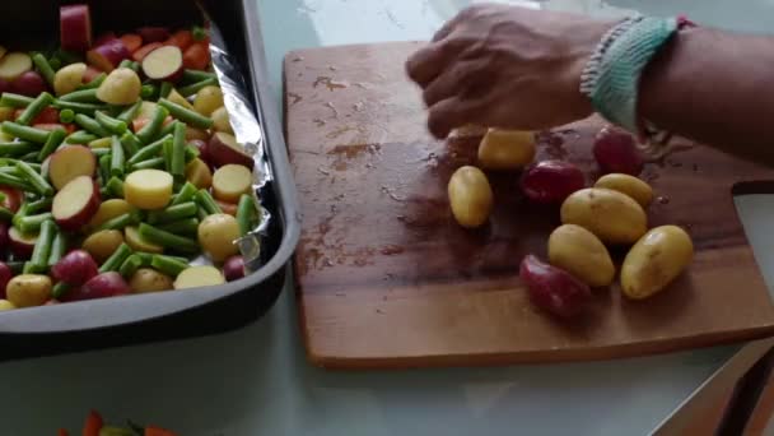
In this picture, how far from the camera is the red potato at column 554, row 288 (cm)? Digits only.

81.3

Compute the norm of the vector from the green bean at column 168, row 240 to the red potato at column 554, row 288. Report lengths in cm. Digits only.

24.5

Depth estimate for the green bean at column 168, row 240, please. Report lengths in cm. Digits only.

84.3

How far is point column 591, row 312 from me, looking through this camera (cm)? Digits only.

82.6

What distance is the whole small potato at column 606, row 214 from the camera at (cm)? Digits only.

84.3

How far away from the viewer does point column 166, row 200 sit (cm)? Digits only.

85.6

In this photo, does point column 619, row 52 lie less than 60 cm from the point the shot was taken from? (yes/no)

No.

